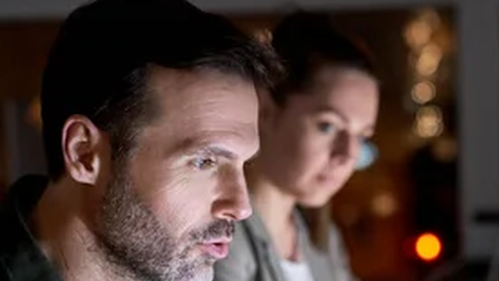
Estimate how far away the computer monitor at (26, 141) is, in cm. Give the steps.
Endpoints: (10, 99), (17, 179)
Physical size ≈ 21.4 cm
Size in pixels = √((17 − 10)² + (179 − 99)²) = 80 px
Focal length ≈ 1440 px
Distance = focal length × physical size ÷ size in pixels = 1440 × 21.4 ÷ 80 = 385.2 cm
